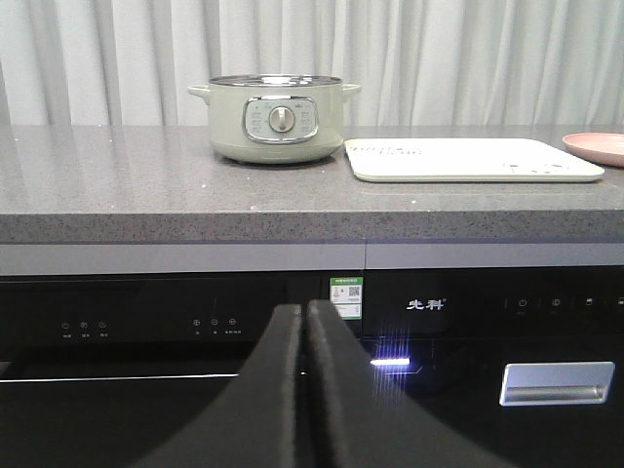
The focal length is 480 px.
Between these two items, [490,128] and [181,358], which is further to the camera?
[490,128]

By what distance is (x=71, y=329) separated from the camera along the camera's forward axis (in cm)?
65.9

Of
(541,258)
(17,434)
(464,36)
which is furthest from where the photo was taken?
(464,36)

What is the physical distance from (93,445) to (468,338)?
0.572 meters

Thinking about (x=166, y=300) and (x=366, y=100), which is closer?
(x=166, y=300)

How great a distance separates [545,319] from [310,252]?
1.150 ft

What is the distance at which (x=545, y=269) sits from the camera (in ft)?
2.170

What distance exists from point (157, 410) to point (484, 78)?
1027 millimetres

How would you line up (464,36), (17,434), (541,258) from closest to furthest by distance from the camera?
1. (541,258)
2. (17,434)
3. (464,36)

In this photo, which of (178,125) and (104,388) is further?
(178,125)

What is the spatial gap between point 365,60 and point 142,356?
2.782 ft

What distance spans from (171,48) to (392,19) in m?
0.526

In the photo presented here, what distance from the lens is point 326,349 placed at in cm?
9.2

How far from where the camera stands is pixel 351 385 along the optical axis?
0.080 m

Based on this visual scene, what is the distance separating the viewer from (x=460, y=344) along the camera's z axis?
0.698 m

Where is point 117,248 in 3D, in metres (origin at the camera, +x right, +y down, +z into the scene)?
(-0.236, 0.045, 0.621)

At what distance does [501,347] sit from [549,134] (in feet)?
2.012

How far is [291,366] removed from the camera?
0.087 m

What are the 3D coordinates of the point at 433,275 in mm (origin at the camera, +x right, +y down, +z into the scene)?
(180, 85, 659)

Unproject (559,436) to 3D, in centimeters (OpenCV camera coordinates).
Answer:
(40.4, 35.1, 76.2)

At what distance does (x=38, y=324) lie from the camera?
25.72 inches

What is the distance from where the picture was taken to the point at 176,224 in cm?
61.1

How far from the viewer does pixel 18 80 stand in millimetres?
1172
